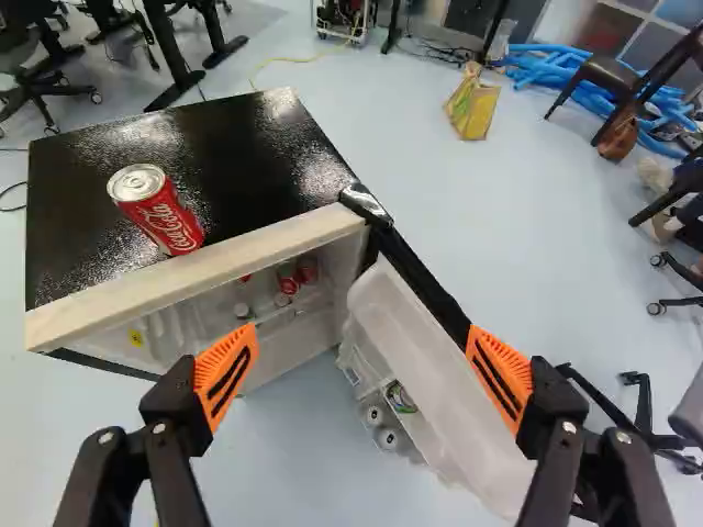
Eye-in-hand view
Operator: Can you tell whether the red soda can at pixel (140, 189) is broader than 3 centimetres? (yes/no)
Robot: yes
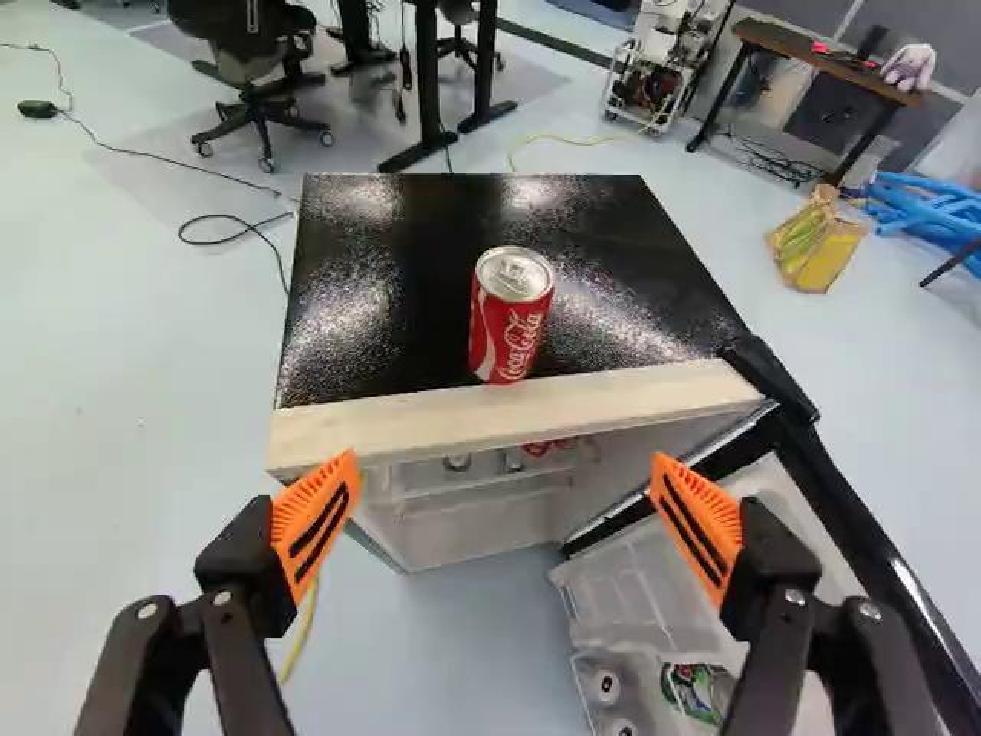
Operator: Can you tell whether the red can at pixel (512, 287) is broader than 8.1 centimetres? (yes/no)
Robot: no
